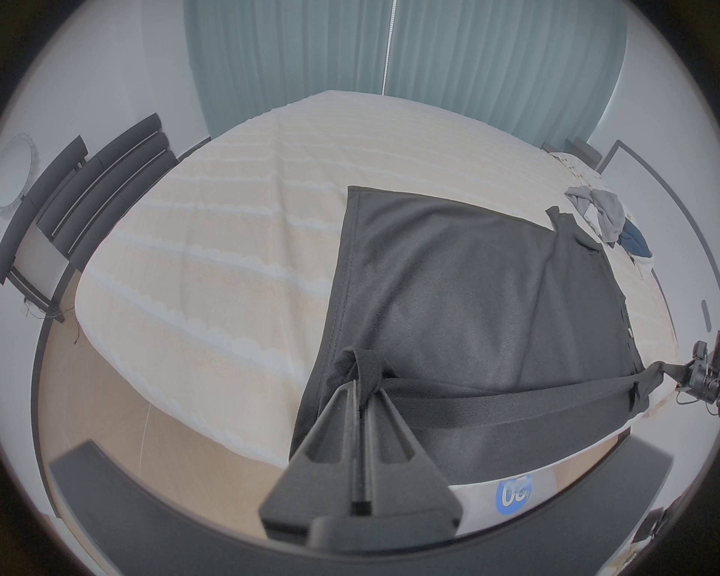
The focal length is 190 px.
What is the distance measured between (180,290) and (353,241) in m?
0.189

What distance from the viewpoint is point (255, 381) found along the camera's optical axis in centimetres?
12.8

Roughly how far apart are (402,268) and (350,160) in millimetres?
238

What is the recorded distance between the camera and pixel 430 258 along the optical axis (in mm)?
192

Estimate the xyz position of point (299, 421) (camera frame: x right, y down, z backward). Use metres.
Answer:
(-0.040, 0.090, -0.112)

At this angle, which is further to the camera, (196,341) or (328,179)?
(328,179)

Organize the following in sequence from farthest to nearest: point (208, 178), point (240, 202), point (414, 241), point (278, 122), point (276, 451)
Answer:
1. point (278, 122)
2. point (208, 178)
3. point (240, 202)
4. point (414, 241)
5. point (276, 451)

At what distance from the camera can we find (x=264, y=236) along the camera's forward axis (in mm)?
196

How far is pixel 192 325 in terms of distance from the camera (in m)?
0.141

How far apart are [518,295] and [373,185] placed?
0.766ft

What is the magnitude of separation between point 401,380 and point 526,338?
5.52 inches

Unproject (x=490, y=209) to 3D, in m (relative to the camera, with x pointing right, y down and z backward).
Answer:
(0.204, -0.121, -0.254)

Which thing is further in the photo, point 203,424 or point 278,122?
point 278,122

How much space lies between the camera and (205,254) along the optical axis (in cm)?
18.0

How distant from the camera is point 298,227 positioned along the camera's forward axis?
207mm

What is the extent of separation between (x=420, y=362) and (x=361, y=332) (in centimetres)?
5.1

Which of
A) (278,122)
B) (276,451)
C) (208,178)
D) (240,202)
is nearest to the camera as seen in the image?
(276,451)

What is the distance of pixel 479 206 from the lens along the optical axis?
25.3cm

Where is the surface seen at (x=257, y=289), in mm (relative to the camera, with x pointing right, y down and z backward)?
(-92, 2, -165)

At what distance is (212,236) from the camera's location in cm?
19.3

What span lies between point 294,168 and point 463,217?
265mm

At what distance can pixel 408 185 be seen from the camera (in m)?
0.270

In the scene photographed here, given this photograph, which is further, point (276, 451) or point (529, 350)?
point (529, 350)
